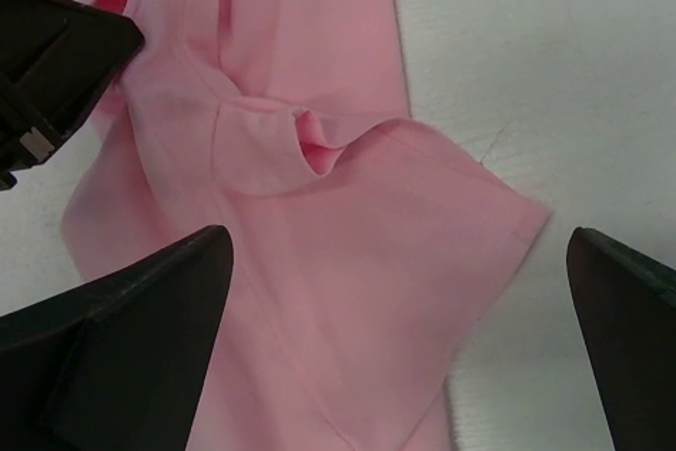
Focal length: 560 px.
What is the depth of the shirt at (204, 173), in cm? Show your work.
True span ≈ 18.1 cm
Opposite edges: (63, 232), (407, 90)
Apparent span = √((407 - 63)² + (232 - 90)²) = 372 px
Distance from the camera = focal length × true span / apparent span = 560 × 18.1 / 372 = 27.2 cm
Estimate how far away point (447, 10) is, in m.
0.270
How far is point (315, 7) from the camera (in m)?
0.276
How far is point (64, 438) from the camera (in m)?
0.078
